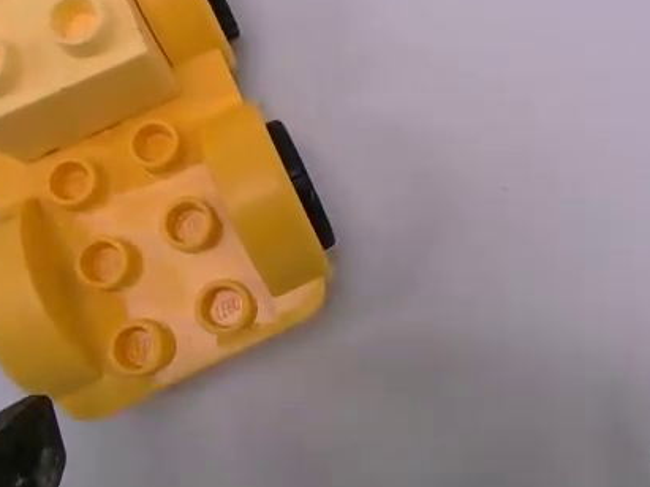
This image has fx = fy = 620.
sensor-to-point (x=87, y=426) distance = 12.9 cm.
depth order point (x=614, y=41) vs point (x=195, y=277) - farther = Point (x=614, y=41).
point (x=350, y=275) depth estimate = 12.9 cm.
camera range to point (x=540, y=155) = 12.9 cm.
